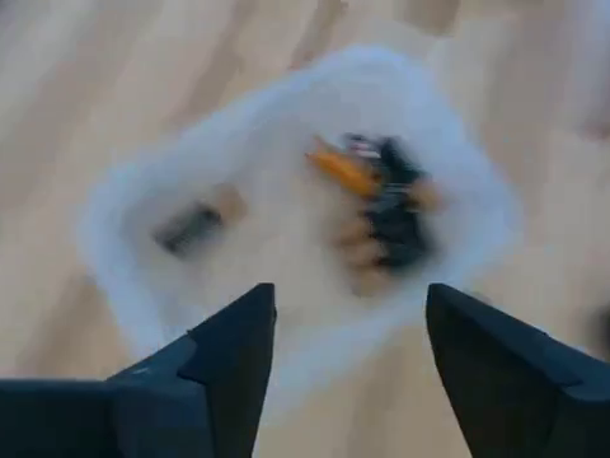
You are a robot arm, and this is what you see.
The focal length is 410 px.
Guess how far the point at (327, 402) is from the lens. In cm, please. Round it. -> That's 21 cm.
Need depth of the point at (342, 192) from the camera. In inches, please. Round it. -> Its depth is about 9 in.
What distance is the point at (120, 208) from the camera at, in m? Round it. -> It's 0.22 m away.
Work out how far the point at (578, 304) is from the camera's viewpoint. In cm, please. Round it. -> Roughly 24 cm.
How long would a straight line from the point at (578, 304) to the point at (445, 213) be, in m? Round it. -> Somewhere around 0.09 m.
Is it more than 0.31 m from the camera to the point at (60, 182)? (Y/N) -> N
